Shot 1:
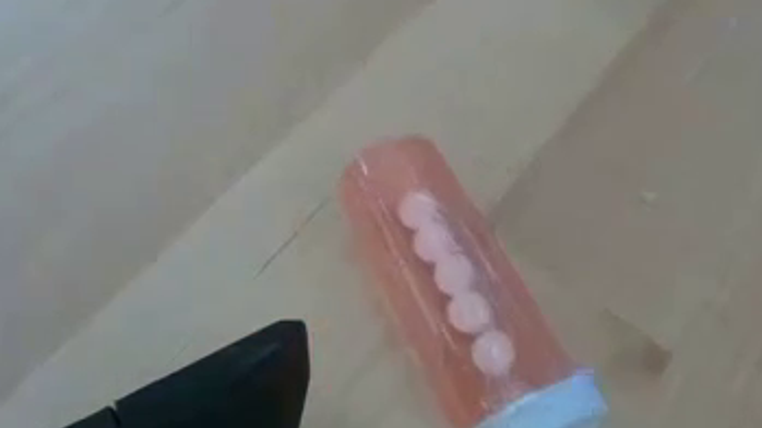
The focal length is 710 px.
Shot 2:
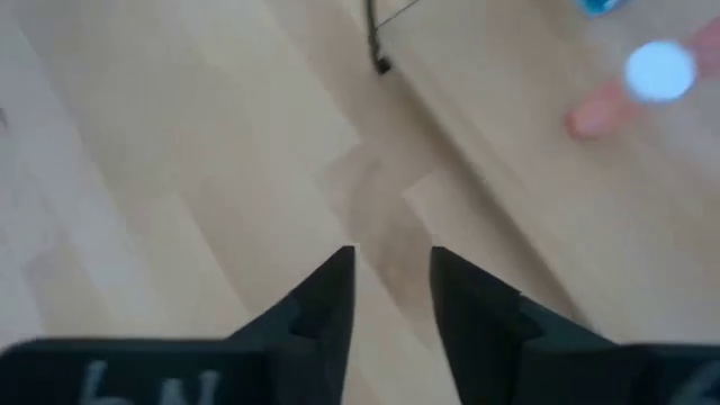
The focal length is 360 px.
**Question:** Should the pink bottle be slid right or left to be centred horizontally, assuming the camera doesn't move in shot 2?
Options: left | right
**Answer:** left

